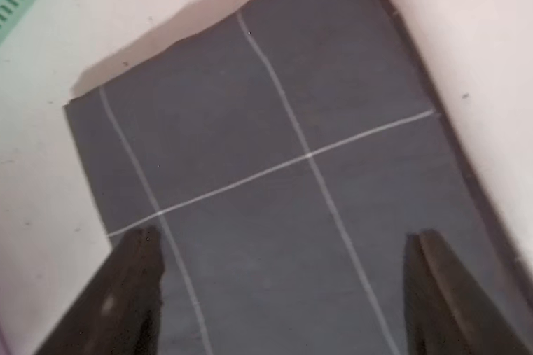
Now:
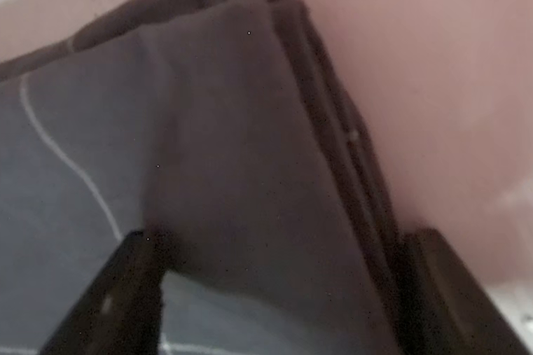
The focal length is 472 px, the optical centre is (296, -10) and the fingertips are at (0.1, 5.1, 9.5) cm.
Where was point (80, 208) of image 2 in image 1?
[261, 82]
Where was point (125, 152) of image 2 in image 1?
[290, 39]
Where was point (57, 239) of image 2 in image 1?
[247, 105]
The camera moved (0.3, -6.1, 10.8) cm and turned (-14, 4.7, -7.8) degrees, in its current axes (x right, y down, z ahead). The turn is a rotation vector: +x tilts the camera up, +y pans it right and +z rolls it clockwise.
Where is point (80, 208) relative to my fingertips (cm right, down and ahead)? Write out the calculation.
In image 1: (261, 82)
Lens distortion: small
Corrected for the turn = (261, 82) rotated by (14, -4.7, 7.8) degrees = (218, -42)
Parallax in y = -42 - 208 = -250 px
Pixels from centre = -42 - (-10) = -32 px
Depth = (focal length * move down - pixels from centre * move ahead) / parallax = (472 * (-6.1) - (-32) * 10.8) / (-250) = (-2879.2 - (-345.6)) / (-250) = -2533.6 / (-250) = 10.1 cm
Right of the camera ≈ -4.6 cm
Down from the camera ≈ 4.3 cm
From the fingertips = (right, down, depth) - fingertips = (-4.6, 4.3, 10.1) - (0.1, 5.1, 9.5) = (-4.7, -0.8, 0.6) cm
Would closing now pinch that exact spot? maybe
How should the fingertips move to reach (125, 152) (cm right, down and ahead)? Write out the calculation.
In image 1: (290, 39)
Lens distortion: small
Corrected for the turn = (290, 39) rotated by (14, -4.7, 7.8) degrees = (252, -81)
Parallax in y = -81 - 152 = -233 px
Pixels from centre = -81 - (-10) = -71 px
Depth = (focal length * move down - pixels from centre * move ahead) / parallax = (472 * (-6.1) - (-71) * 10.8) / (-233) = (-2879.2 - (-766.8)) / (-233) = -2112.4 / (-233) = 9.1 cm
Right of the camera ≈ -3.3 cm
Down from the camera ≈ 2.9 cm
From the fingertips = (right, down, depth) - fingertips = (-3.3, 2.9, 9.1) - (0.1, 5.1, 9.5) = (-3.4, -2.2, -0.4) cm
Would closing now pinch that exact spot? no
